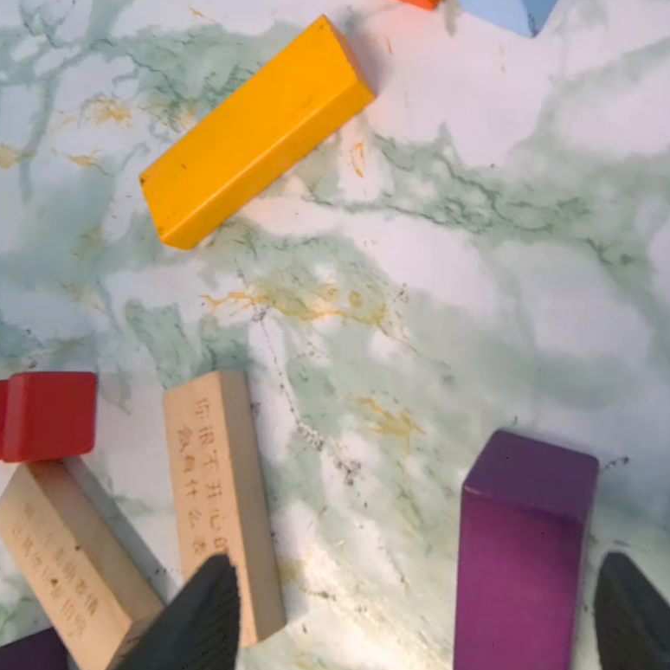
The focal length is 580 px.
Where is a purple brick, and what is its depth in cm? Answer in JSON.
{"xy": [526, 499], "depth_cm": 14.2}
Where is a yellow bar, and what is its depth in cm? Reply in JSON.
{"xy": [307, 92], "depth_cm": 19.2}
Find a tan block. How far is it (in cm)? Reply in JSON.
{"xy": [215, 467], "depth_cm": 18.0}
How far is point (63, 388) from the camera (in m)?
0.212
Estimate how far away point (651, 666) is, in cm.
7.0
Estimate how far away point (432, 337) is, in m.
0.176
